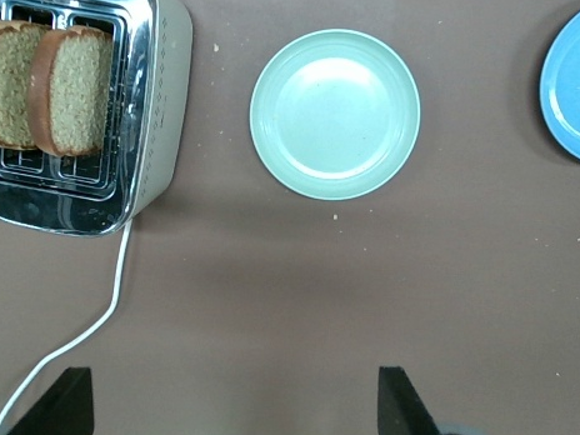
1. teleop check: sideways distance from claw to the silver toaster? Reply in plain English.
Just about 89 millimeters to the left.
2. Estimate depth: the silver toaster. Reply in plain English.
I'd estimate 434 millimeters.
